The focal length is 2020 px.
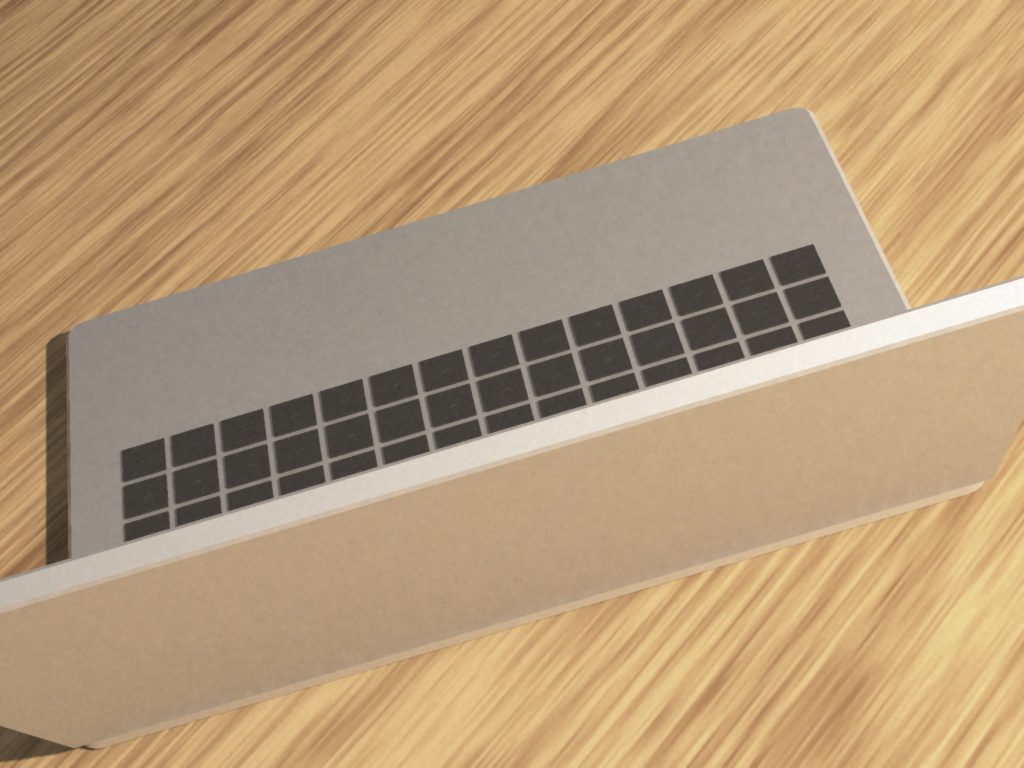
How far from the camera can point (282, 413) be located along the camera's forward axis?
73.5cm

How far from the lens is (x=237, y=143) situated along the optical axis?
886 millimetres

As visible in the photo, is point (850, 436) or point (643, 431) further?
point (850, 436)

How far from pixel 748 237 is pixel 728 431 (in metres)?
0.260

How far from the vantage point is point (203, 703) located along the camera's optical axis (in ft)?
2.104

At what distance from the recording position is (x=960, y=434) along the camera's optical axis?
22.40 inches

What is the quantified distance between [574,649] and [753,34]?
324 millimetres

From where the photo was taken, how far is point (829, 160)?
0.764 metres

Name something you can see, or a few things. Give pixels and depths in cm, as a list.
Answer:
- laptop (471, 367): 73.0 cm

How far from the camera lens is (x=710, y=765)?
23.60 inches

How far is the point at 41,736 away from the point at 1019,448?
0.324 meters

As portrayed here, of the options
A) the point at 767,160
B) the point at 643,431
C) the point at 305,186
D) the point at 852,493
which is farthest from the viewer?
the point at 305,186

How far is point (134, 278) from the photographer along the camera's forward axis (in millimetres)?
835

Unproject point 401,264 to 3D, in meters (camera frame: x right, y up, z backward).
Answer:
(-0.043, 0.046, -0.781)

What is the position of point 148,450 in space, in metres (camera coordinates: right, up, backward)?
(-0.133, -0.024, -0.738)

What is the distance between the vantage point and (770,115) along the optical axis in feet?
2.599

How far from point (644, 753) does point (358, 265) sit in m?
0.258

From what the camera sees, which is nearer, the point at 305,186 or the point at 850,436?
the point at 850,436
